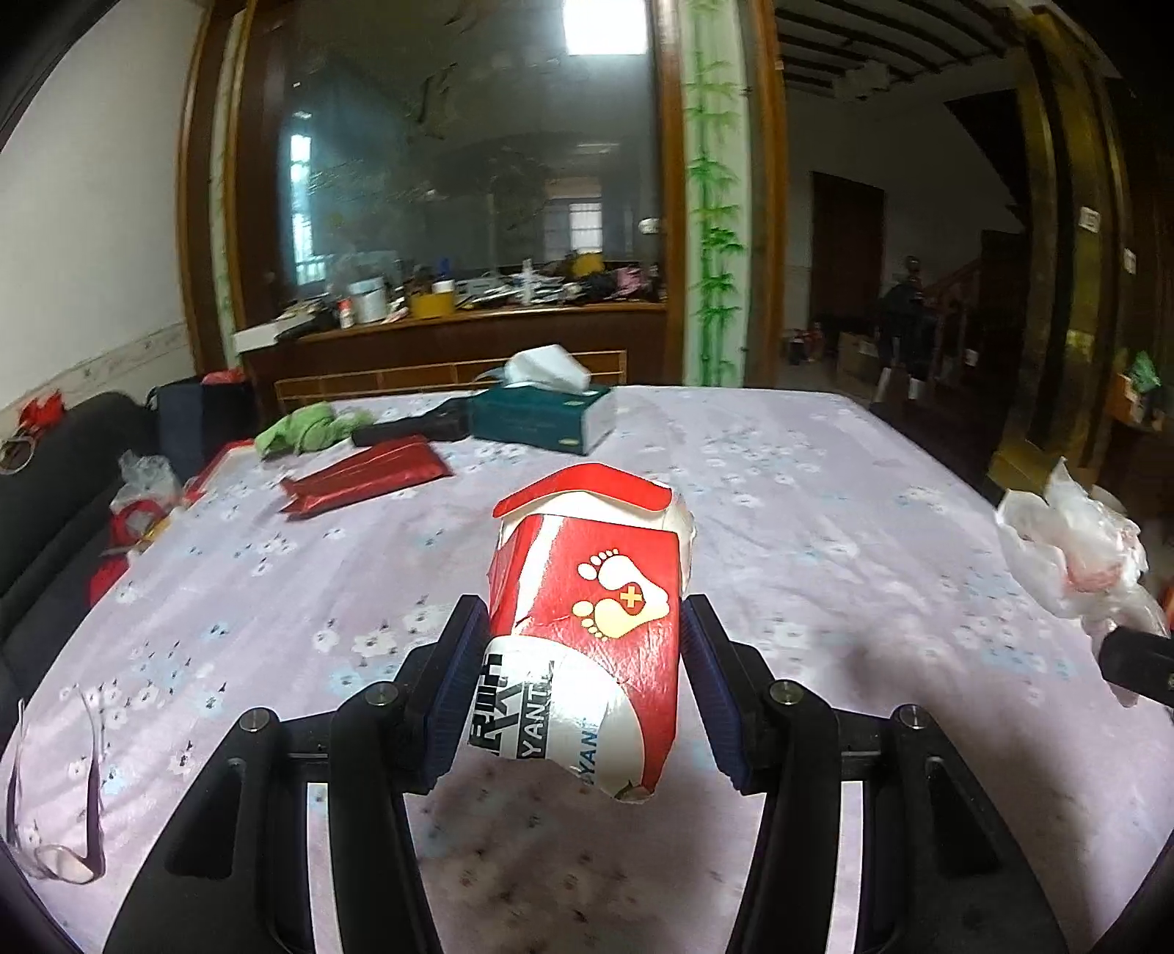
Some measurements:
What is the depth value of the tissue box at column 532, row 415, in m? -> I'd say 0.467 m.
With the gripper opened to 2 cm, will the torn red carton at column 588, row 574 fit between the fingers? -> no
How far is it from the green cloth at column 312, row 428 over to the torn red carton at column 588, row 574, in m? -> Close to 0.513 m.
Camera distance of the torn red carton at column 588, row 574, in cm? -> I'd estimate 11.1 cm.
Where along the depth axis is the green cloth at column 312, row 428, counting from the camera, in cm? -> Depth: 48.5 cm.
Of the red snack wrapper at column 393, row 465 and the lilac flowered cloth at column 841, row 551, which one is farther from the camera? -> The red snack wrapper, it's more distant.
